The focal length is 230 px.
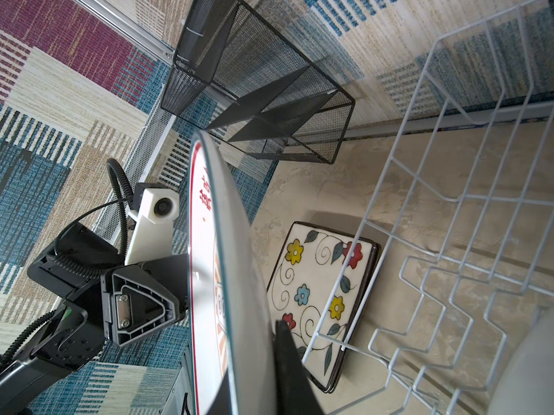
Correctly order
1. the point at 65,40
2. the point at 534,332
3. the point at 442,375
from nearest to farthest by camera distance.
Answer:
the point at 534,332 < the point at 442,375 < the point at 65,40

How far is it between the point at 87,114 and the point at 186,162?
265mm

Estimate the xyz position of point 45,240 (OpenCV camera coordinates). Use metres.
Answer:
(-0.601, 0.081, 0.573)

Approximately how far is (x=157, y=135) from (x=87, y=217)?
28.3 cm

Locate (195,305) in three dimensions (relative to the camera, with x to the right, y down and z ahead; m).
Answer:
(-0.067, 0.075, 0.190)

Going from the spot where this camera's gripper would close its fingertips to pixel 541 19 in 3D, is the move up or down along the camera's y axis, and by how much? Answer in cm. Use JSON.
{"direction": "up", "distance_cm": 22.9}

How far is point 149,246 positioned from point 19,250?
58.5 cm

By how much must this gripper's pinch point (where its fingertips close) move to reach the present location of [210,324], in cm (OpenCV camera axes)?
(-4.4, 2.9, 7.2)

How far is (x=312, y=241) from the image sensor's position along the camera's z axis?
47.1 cm

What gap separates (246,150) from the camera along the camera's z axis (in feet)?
2.590

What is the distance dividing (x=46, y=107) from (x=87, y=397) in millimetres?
784

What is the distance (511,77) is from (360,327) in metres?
0.376

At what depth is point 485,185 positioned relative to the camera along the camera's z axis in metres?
0.319

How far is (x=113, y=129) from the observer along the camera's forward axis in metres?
0.609

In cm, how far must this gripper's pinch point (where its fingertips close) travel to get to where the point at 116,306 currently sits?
19.1

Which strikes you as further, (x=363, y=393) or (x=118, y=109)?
(x=118, y=109)

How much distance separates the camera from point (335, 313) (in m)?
0.376

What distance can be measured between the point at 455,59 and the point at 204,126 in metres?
0.620

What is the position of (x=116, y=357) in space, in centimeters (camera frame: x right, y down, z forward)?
(-50.5, 43.8, 70.9)

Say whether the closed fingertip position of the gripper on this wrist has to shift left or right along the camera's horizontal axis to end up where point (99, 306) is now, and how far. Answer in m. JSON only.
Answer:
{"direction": "left", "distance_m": 0.211}

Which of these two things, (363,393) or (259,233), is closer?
(363,393)

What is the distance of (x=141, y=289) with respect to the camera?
0.697 ft

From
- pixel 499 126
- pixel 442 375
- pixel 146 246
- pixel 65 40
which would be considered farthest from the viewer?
pixel 65 40

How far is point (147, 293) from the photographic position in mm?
210

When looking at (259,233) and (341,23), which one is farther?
(259,233)

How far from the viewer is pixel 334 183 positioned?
543mm

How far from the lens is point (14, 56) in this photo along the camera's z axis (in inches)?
19.37
